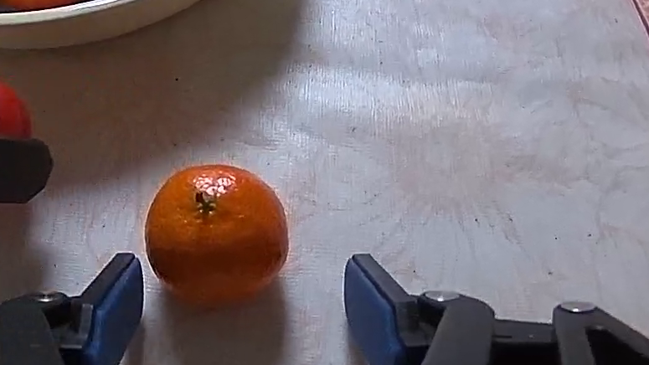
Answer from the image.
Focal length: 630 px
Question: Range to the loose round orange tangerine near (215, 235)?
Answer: 14.8cm

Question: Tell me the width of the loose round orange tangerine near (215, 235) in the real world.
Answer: 3.6cm

